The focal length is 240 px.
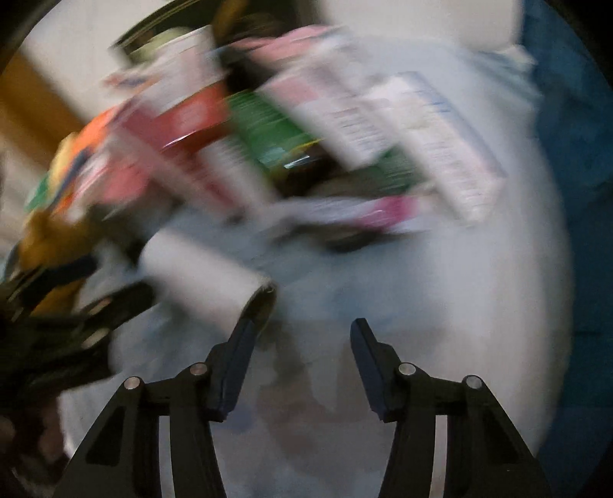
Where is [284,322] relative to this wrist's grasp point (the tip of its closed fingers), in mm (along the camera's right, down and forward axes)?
(-12, 4, 23)

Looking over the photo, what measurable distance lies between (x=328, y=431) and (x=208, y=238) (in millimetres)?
173

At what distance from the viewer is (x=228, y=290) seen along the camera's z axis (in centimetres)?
12.5

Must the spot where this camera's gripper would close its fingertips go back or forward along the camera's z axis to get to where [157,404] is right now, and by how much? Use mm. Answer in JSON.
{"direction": "back", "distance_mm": 71}

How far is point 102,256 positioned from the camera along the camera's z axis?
0.225 metres

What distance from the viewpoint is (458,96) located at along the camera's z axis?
0.182 meters

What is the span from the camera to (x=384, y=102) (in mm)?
129

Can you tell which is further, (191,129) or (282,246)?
(282,246)

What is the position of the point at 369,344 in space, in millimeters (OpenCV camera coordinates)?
(27, 33, 88)

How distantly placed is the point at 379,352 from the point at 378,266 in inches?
3.00

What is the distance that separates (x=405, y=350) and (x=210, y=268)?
12.8 cm

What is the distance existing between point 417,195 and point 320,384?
13.7 centimetres

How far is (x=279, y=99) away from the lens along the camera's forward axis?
0.426 feet

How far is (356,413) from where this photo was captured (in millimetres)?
123

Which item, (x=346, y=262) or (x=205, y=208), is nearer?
(x=346, y=262)

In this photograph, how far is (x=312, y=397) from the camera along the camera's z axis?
0.133 m

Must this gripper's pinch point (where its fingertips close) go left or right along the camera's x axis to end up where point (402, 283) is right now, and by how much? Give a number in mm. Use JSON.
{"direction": "right", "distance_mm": 64}

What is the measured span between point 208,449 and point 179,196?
0.229 meters

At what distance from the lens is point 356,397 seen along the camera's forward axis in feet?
0.417

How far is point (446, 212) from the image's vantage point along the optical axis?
14.8 centimetres

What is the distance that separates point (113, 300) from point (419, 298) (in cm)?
18.0

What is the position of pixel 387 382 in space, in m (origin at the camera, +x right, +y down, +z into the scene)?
(0.029, 0.040, 0.068)

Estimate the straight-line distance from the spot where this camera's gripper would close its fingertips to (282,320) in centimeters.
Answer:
2.8

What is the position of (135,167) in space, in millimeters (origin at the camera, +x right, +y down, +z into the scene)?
(-160, -90, 173)
